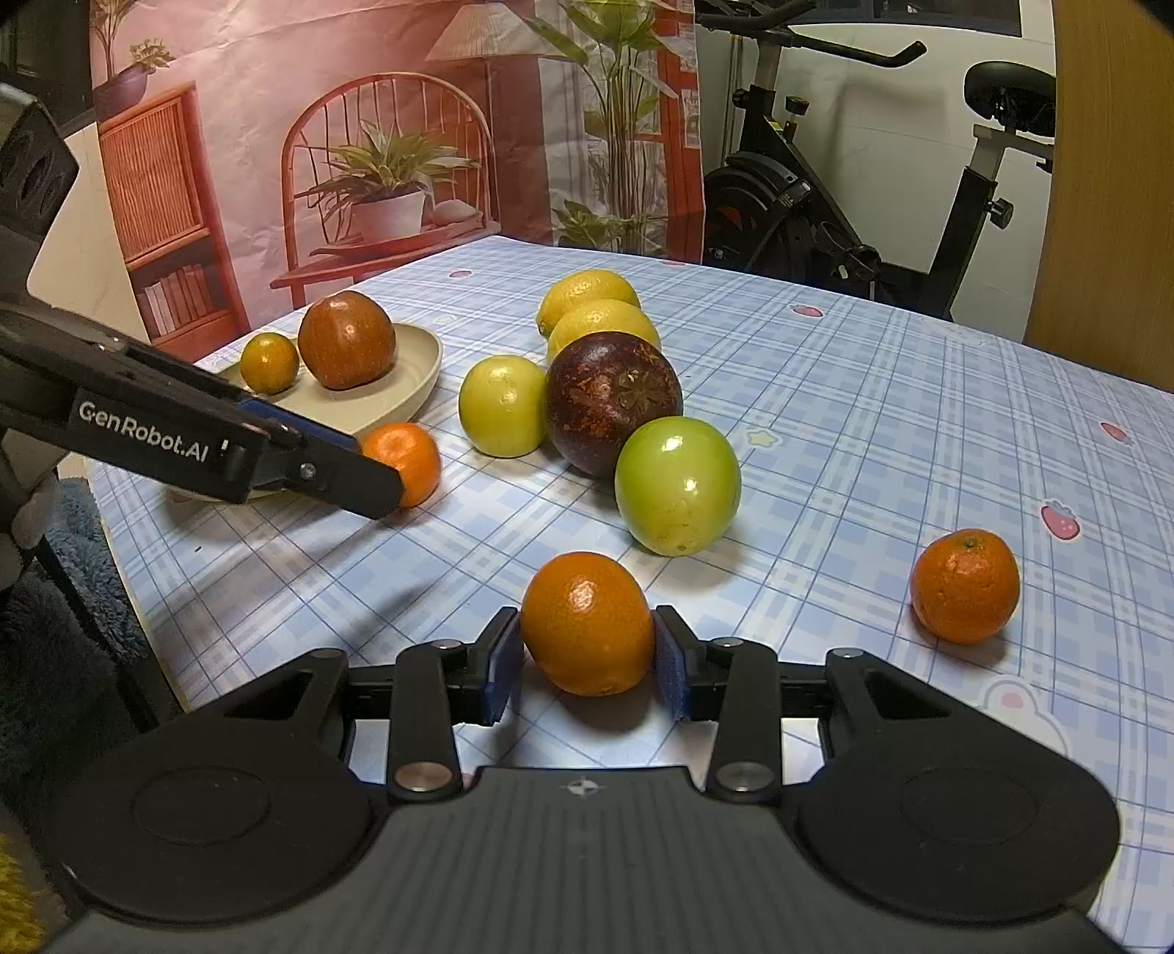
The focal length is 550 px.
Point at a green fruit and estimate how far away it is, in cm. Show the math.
Pixel: (679, 478)
Edge pixels: (677, 417), (677, 555)
Size in pixels = 555 - 417 = 138 px
Real size ≈ 4.7 cm
Distance from the camera = focal length * real size / size in pixels = 550 * 4.7 / 138 = 18.7 cm
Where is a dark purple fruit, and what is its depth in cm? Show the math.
Pixel: (609, 382)
Edge pixels: (552, 440), (658, 350)
Size in pixels = sqrt((658 - 552)^2 + (440 - 350)^2) = 139 px
Real size ≈ 5.6 cm
Distance from the camera = focal length * real size / size in pixels = 550 * 5.6 / 139 = 22.2 cm
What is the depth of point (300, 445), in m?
0.136
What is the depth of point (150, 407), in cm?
9.0
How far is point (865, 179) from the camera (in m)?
1.219
